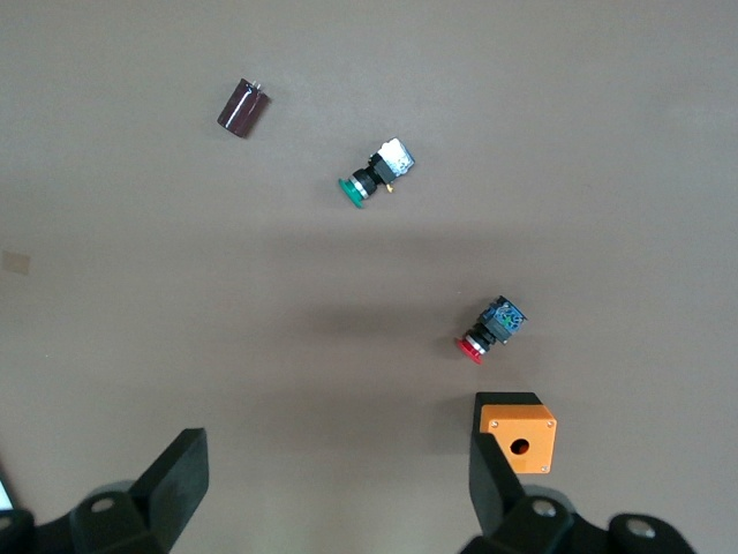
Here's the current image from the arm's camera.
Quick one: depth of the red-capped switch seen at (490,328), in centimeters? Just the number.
50.6
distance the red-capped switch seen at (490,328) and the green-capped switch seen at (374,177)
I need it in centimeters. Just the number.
21.3
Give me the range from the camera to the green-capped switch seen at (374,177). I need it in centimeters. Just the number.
47.1
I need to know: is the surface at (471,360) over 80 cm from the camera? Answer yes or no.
no
